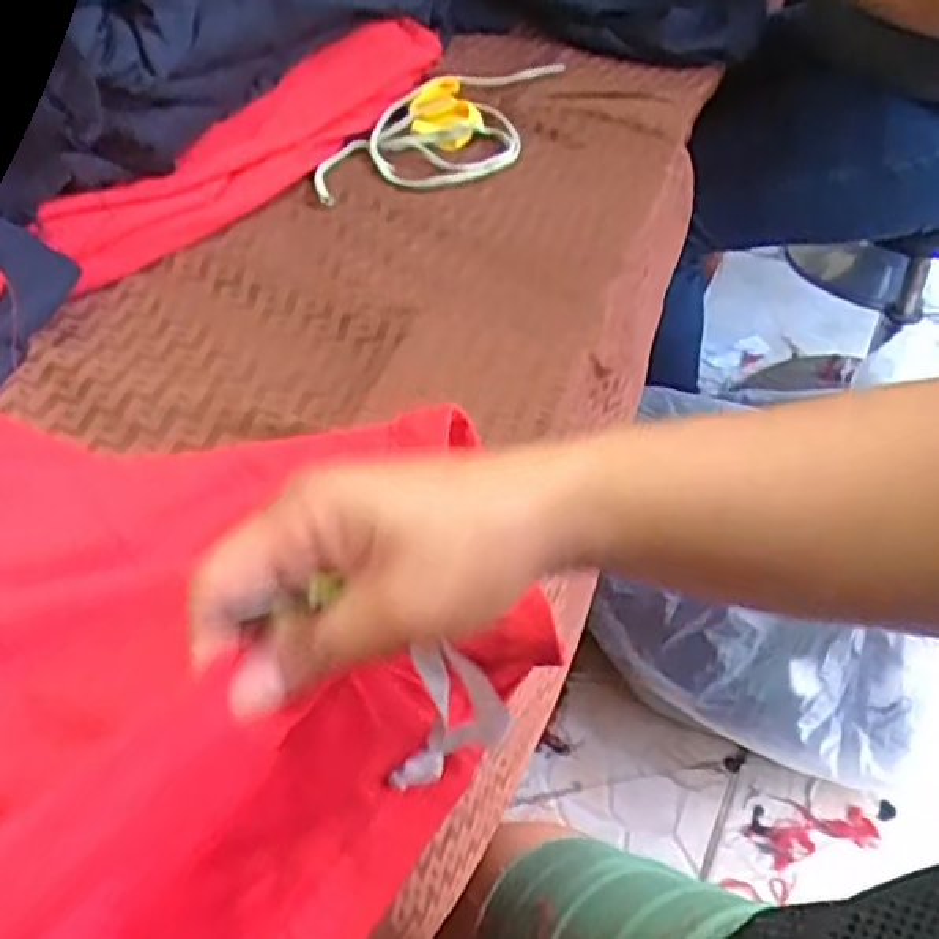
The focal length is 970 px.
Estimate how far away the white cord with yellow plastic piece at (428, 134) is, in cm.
75.1
